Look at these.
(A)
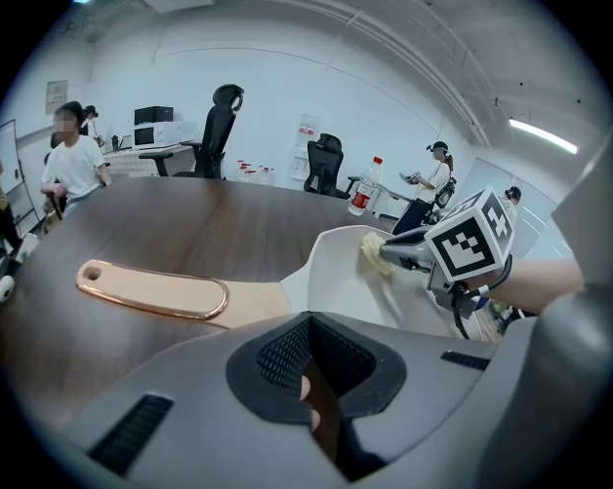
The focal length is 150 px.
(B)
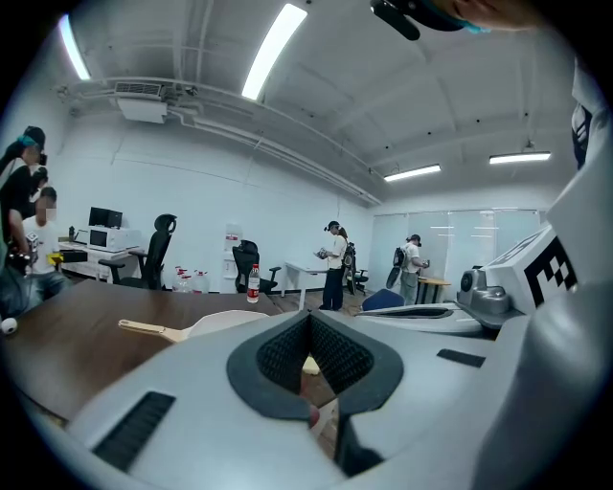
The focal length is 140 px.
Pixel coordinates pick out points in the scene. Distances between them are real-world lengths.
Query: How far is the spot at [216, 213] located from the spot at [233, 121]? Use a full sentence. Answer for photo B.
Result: From the spot at [216, 213] to the spot at [233, 121] it is 183 cm.
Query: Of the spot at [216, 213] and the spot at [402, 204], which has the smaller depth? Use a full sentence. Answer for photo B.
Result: Comparing the spot at [216, 213] with the spot at [402, 204], the nearer to the camera is the spot at [216, 213].
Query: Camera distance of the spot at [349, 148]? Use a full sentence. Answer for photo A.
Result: Looking through the camera, the spot at [349, 148] is about 207 cm away.
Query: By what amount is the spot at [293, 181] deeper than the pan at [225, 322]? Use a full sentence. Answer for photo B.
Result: The front-to-back separation from the pan at [225, 322] back to the spot at [293, 181] is 290 cm.
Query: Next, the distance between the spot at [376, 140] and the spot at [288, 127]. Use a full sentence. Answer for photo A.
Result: The Euclidean distance from the spot at [376, 140] to the spot at [288, 127] measures 147 cm.
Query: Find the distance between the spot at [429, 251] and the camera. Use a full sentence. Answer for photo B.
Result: The distance between the lens and the spot at [429, 251] is 340 cm.
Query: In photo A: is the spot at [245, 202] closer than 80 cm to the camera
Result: Yes
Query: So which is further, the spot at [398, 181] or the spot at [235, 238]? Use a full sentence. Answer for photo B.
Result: Between the spot at [235, 238] and the spot at [398, 181], the one that lies farther from the camera is the spot at [398, 181].
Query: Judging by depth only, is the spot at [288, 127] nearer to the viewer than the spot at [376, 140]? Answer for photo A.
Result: Yes
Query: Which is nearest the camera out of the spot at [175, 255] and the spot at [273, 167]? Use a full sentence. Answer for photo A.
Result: In the comparison between the spot at [175, 255] and the spot at [273, 167], the closer to the camera is the spot at [175, 255].
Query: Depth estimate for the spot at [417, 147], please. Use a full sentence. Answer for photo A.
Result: Looking through the camera, the spot at [417, 147] is about 217 cm away.
